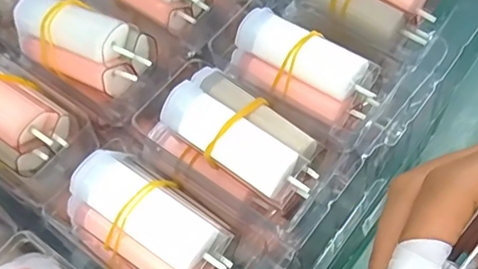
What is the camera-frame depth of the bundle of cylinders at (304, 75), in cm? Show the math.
Opposite edges: (239, 24), (372, 99)
True size across the line of sight ≈ 6.9 cm
Apparent size = √((372 − 239)² + (99 − 24)²) = 153 px
Focal length ≈ 510 px
Distance from the camera = focal length × true size / apparent size = 510 × 6.9 / 153 = 23.0 cm
